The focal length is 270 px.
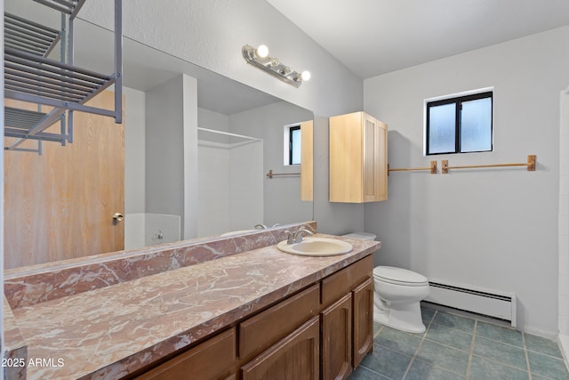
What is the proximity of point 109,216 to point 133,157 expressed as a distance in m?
0.27

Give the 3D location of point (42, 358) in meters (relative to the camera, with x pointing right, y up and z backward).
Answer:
(-0.54, -0.37, -0.60)

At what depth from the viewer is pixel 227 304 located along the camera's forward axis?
90cm

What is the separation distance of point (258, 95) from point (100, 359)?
1580 mm

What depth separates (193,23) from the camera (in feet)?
4.68

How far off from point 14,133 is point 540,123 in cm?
321

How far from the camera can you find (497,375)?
1.73m

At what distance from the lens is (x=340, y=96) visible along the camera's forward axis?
2736 mm

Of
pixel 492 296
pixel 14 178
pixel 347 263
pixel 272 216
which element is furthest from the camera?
pixel 492 296

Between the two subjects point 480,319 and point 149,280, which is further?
point 480,319

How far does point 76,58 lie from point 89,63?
4cm

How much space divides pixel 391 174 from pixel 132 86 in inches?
101

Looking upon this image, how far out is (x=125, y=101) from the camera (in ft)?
3.82

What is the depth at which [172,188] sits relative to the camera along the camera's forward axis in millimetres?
1346

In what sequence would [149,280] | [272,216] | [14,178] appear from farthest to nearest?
[272,216], [149,280], [14,178]

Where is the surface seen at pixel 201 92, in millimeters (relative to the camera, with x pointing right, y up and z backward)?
(-451, 526, -1479)

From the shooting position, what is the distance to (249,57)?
1.71m

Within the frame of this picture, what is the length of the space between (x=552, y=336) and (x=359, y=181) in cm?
193

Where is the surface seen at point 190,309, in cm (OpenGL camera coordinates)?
(-30, -38, -87)

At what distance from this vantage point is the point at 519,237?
2.31m

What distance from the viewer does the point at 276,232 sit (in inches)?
75.6

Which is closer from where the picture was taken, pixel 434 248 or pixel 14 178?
pixel 14 178

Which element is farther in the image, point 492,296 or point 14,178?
point 492,296
